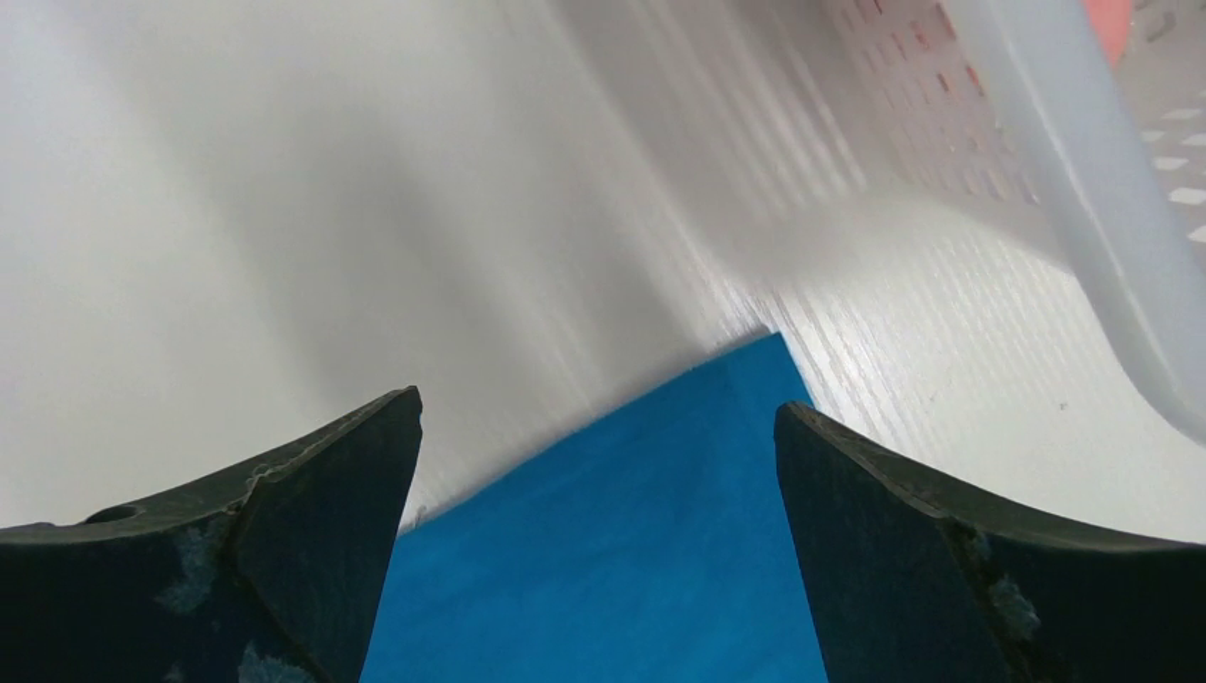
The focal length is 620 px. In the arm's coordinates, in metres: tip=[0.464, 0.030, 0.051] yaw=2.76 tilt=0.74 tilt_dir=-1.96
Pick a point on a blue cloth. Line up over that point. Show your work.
Blue cloth: pixel (609, 572)
Going straight down, the gripper lands at: (595, 382)
Error right in the image ≈ 0.005 m
Error up in the image ≈ -0.063 m
Image right, in the arm's axes = (cos(yaw), sin(yaw)) = (cos(2.76), sin(2.76)) = (-0.928, 0.372)
Image up, in the arm's axes = (-sin(yaw), cos(yaw)) = (-0.372, -0.928)
Move = error right × image right + error up × image up = 0.005 × (-0.928, 0.372) + (-0.063) × (-0.372, -0.928) = (0.019, 0.060) m
Target = tip + move = (0.464, 0.030) + (0.019, 0.060) = (0.483, 0.090) m
Distance to move = √(0.019² + 0.060²) = 0.063 m
Lined up to begin with (within 0.02 m)? 0.063 ≥ 0.02, so no
